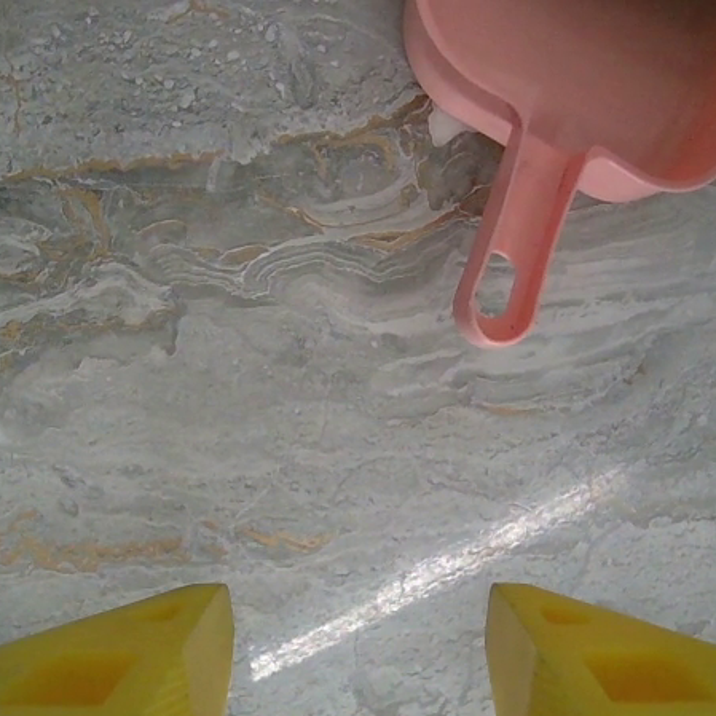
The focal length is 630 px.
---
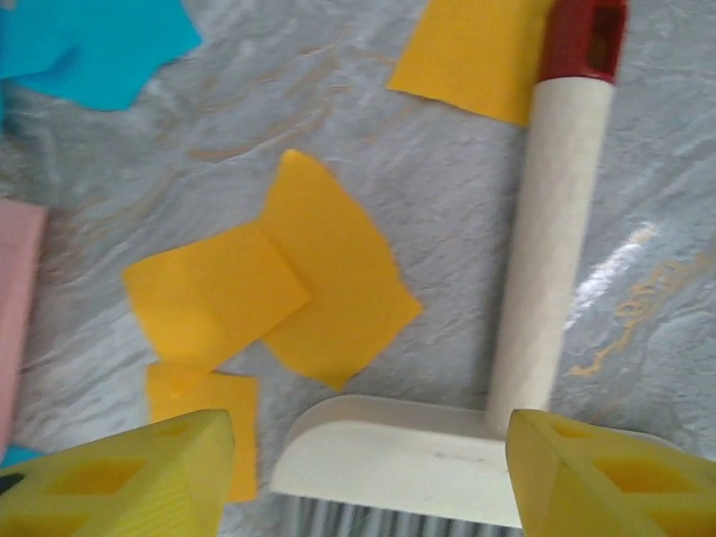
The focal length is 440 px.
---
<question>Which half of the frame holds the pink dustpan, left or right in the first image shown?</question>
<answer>right</answer>
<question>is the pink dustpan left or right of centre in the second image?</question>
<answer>left</answer>
